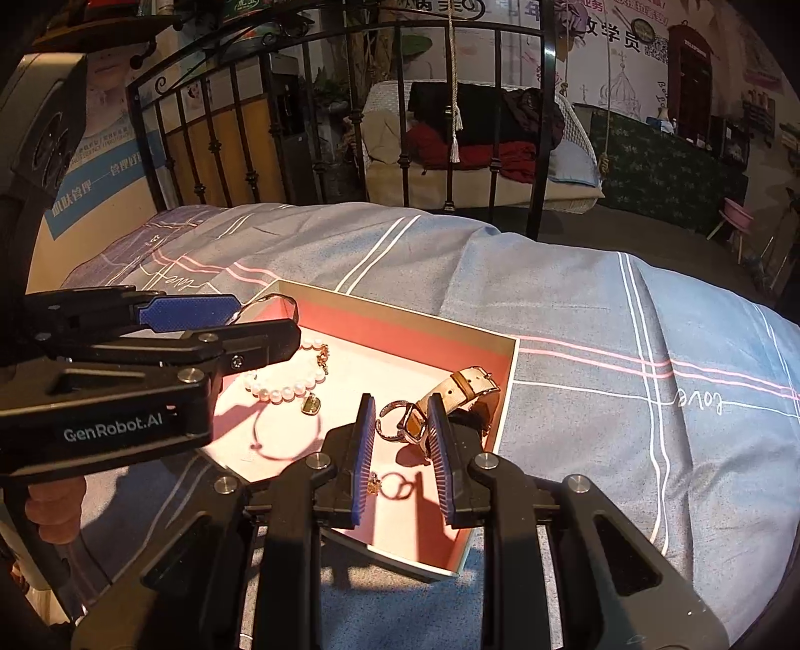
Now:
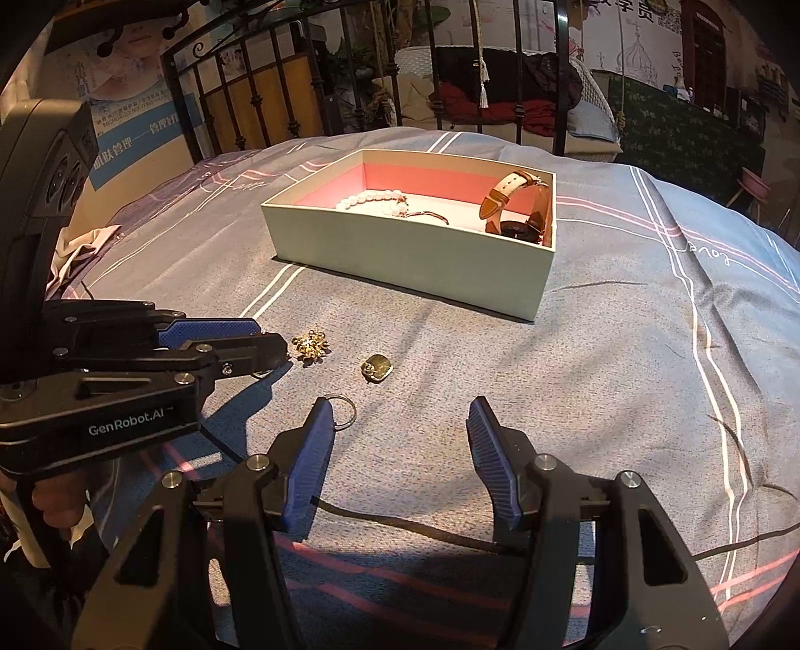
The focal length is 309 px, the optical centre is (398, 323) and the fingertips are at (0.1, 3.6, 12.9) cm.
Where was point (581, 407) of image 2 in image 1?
out of view
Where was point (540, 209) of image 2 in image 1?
[488, 402]
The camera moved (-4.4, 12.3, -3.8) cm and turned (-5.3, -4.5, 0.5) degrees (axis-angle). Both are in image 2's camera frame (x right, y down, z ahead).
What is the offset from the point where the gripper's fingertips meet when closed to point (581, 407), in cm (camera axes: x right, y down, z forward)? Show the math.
Same point in image 1: out of view, so can't triangulate
Depth by eye ≈ 11.7 cm
Right of the camera ≈ 8.2 cm
Down from the camera ≈ 3.8 cm
From the fingertips = (right, down, depth) - fingertips = (8.2, 3.8, 11.7) - (0.1, 3.6, 12.9) = (8.1, 0.2, -1.2) cm
Between the fingers? no
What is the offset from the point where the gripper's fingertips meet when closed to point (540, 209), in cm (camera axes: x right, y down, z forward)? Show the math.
Same point in image 1: (488, 402)
Lens distortion: too large to triangulate
Depth by eye ≈ 21.7 cm
Right of the camera ≈ 11.4 cm
Down from the camera ≈ -9.2 cm
From the fingertips = (right, down, depth) - fingertips = (11.4, -9.2, 21.7) - (0.1, 3.6, 12.9) = (11.3, -12.8, 8.8) cm
Between the fingers? no
